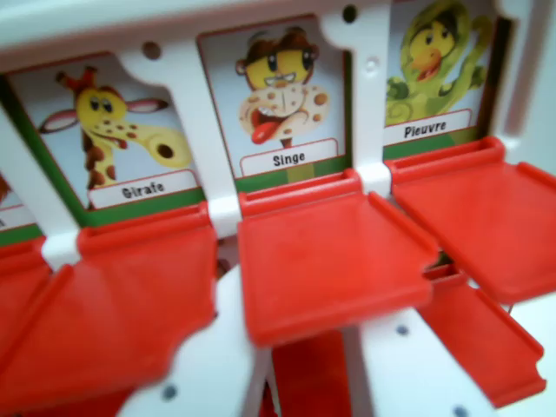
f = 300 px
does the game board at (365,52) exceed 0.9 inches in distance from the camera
yes
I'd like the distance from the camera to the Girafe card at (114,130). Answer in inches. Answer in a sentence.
The depth at the Girafe card at (114,130) is 2 inches.
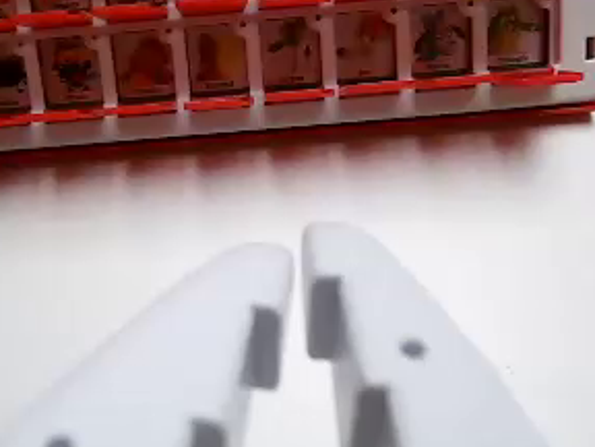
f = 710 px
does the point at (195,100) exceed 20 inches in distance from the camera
no
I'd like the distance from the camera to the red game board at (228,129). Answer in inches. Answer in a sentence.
The depth at the red game board at (228,129) is 12 inches.
